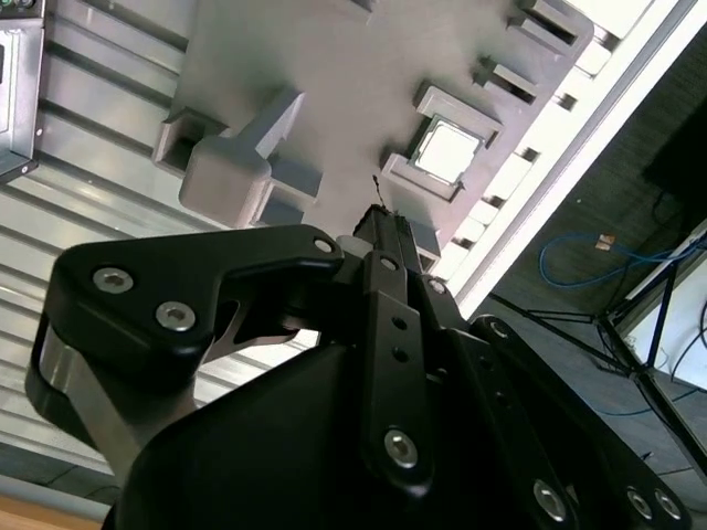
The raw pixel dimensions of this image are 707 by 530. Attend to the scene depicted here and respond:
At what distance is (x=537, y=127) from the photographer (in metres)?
0.29

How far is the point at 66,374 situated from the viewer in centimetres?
7.8

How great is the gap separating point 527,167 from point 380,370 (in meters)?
0.27

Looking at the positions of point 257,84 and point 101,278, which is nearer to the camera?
point 101,278

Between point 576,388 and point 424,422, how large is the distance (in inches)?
70.10

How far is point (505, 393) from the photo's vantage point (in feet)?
0.28

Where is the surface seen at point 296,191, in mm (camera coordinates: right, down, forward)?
(-35, -45, 275)

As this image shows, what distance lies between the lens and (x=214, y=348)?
9.8cm

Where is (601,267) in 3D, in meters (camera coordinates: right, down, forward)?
(0.759, 0.015, 1.323)

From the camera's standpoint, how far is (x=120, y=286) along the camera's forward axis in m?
0.07

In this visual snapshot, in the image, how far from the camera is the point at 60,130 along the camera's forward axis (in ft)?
1.00

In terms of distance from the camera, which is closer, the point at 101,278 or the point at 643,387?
the point at 101,278

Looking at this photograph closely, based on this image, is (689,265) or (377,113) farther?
(689,265)

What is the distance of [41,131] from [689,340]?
62.75 inches

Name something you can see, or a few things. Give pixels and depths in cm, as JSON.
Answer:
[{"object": "tray", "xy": [320, 87], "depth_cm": 27.9}, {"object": "cpu", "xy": [447, 151], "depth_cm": 28.4}]

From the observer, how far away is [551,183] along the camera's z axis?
31.4 cm

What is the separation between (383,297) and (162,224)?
11.49 inches

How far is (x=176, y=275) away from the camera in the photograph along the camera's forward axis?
3.26 inches
